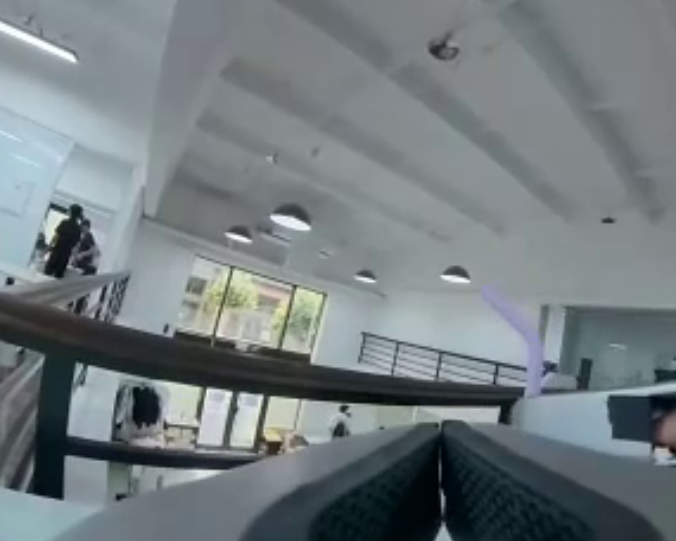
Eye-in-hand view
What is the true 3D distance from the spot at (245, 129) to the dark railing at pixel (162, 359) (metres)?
About 4.83 m.
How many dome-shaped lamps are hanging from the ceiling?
Four lamps
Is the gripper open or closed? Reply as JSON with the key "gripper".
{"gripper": "closed"}
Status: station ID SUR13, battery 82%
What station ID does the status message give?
SUR13
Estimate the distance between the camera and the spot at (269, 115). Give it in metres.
About 4.50 m.
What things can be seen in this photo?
There are gripper fingers, railings, hanging lamps, large windows, ceiling beams and a few people.
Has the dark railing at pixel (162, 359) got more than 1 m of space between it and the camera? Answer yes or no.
No.
